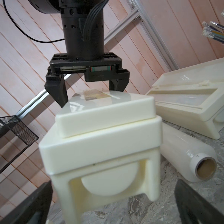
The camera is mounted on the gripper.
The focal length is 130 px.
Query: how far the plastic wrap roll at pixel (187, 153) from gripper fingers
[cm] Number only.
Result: 17.3
